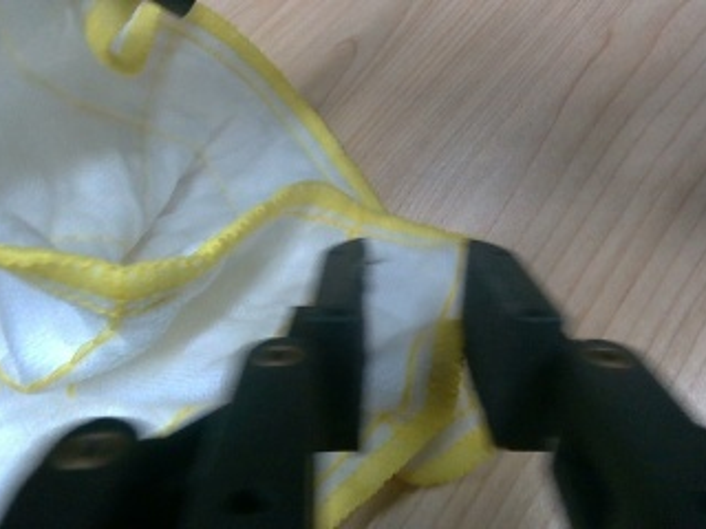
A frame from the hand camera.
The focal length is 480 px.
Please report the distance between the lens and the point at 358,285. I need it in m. Around 0.086 m.
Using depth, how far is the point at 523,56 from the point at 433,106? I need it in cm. approx 4.2 cm
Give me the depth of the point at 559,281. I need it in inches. Around 5.5 in.
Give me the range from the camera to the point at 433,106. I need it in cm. 18.3 cm from the camera.
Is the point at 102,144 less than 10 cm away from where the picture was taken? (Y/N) N.
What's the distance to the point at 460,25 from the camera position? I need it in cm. The point at 460,25 sits about 20.2 cm away.
